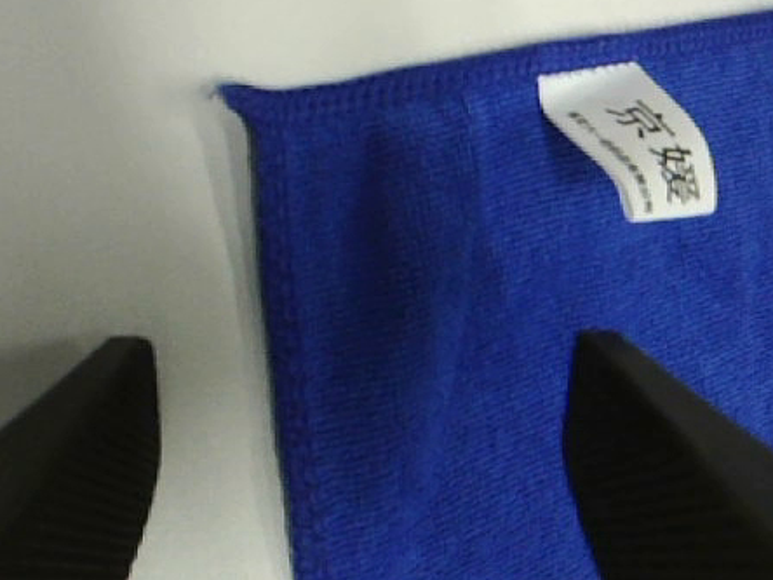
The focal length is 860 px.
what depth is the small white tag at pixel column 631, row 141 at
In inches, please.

5.7 in from the camera.

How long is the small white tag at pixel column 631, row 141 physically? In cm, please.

That's around 3.3 cm.

